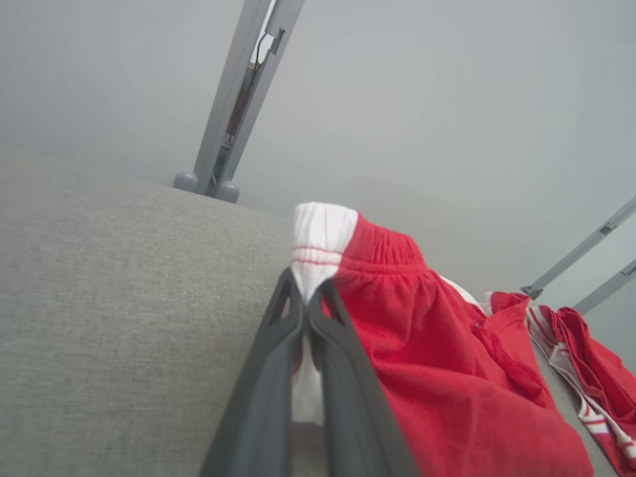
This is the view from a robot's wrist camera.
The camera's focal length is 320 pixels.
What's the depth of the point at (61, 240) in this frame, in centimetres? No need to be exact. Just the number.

18

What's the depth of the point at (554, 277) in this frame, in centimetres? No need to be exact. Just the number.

100

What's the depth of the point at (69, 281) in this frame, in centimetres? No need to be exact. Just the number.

16

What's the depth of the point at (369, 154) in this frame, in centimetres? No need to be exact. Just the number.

61

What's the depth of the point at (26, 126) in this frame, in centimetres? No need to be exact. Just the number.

44

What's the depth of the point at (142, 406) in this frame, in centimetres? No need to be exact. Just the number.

13

